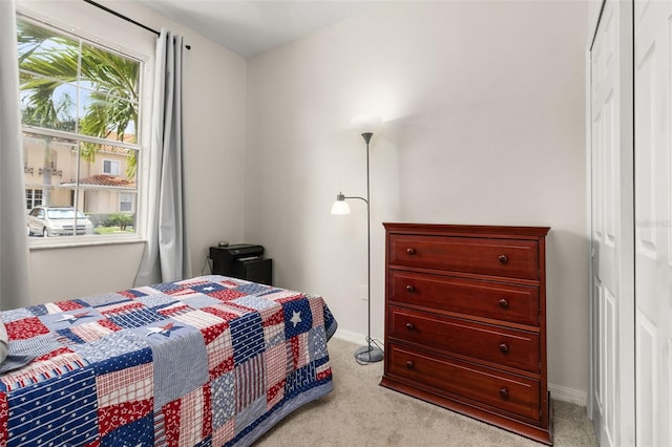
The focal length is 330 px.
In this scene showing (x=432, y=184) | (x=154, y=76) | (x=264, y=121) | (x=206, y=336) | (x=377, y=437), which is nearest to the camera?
(x=206, y=336)

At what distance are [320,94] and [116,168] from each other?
1913 mm

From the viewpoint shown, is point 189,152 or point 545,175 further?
point 189,152

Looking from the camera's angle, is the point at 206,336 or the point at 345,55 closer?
the point at 206,336

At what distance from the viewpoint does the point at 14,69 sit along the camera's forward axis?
211 centimetres

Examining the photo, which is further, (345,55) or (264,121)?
(264,121)

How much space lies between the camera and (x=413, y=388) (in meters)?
2.07

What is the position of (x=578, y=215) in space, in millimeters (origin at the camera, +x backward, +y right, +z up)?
(-1996, 1448, 47)

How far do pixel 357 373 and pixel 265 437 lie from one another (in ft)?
2.81

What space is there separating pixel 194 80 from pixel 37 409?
307 cm

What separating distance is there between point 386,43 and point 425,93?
592 mm

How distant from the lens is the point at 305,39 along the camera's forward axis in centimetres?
326

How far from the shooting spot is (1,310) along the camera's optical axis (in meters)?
2.09

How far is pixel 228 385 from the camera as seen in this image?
4.75 feet

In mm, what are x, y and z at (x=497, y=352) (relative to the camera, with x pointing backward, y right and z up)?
(-1815, 877, -700)

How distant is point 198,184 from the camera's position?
3.34 m

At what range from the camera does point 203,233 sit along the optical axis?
3.38 meters

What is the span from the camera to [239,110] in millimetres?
3695

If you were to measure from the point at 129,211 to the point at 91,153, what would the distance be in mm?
549

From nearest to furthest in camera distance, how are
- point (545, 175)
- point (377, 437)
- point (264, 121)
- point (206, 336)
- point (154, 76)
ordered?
point (206, 336), point (377, 437), point (545, 175), point (154, 76), point (264, 121)

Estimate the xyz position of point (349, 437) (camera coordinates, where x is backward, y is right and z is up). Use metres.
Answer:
(-1.68, 0.07, -1.08)

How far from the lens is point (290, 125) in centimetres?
336

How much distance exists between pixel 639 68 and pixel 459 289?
4.15 ft
